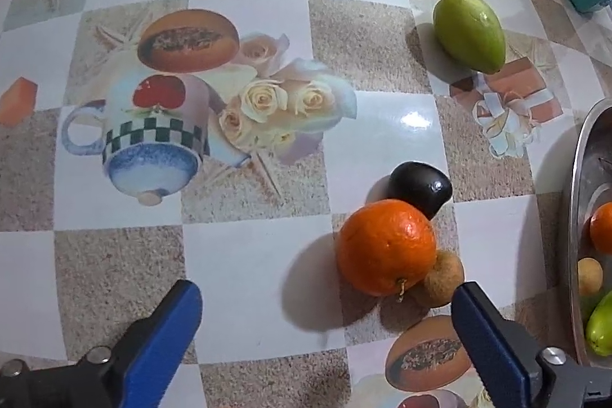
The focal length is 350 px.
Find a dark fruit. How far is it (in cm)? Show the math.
Pixel: (423, 188)
Edge pixels: (391, 172), (447, 201)
Size in pixels = √((447 - 391)² + (201 - 172)²) = 63 px
Physical size ≈ 2.9 cm
Depth = focal length × physical size / size in pixels = 350 × 2.9 / 63 = 16.1 cm
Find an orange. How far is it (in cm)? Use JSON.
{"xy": [386, 247], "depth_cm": 12.3}
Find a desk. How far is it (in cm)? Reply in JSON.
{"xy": [262, 258], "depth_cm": 14.6}
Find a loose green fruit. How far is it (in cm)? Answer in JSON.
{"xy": [470, 30], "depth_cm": 16.5}
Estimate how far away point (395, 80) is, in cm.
18.1
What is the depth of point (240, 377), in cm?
13.2
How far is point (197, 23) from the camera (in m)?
0.160
